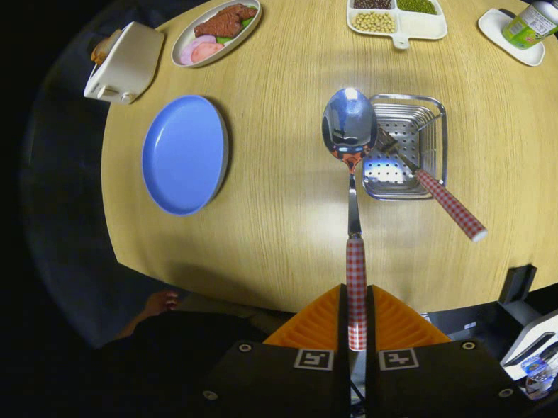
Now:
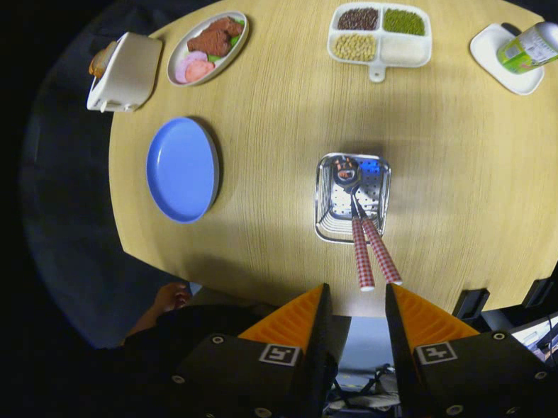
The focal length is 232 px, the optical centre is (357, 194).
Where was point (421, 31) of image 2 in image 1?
[433, 11]
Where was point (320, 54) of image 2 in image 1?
[339, 30]
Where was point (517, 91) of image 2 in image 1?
[527, 63]
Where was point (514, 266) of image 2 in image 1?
[553, 238]
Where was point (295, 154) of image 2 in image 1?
[318, 123]
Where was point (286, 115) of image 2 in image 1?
[307, 85]
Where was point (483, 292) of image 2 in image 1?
[530, 268]
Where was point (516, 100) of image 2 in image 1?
[527, 70]
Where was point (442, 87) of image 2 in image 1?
[461, 57]
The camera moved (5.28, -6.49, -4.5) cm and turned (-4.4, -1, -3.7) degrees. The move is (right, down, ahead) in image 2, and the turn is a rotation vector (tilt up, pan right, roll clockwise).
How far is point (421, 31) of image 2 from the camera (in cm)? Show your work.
In image 1: (433, 11)
Lens distortion: too large to triangulate
Depth by eye ≈ 25.8 cm
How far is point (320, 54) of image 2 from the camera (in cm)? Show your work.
In image 1: (339, 30)
Lens distortion: too large to triangulate
Depth by eye ≈ 29.0 cm
